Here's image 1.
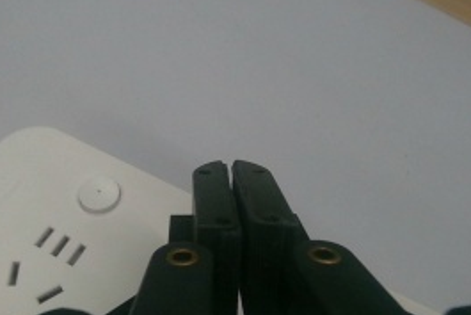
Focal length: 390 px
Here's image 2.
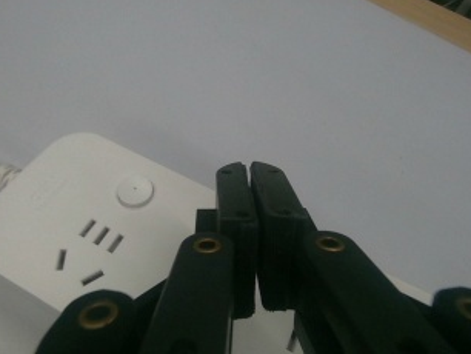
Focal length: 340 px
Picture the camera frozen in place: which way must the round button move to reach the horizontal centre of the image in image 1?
right

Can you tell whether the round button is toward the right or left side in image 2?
left

